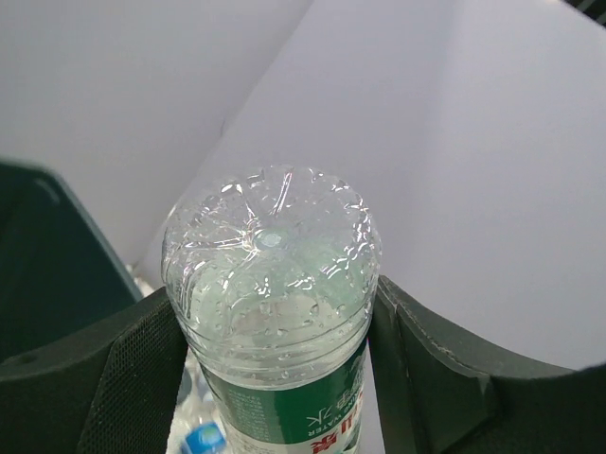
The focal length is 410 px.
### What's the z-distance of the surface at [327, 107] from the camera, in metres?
It's about 0.84 m away.

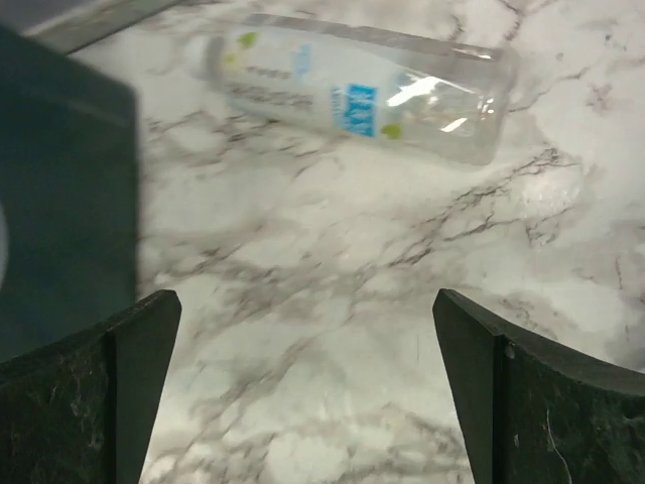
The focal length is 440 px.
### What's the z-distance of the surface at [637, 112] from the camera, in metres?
It's about 0.25 m away.

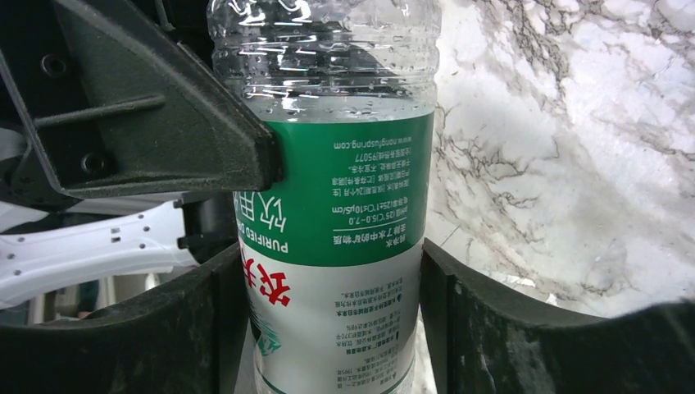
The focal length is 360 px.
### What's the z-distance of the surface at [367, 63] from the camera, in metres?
It's about 0.08 m away.

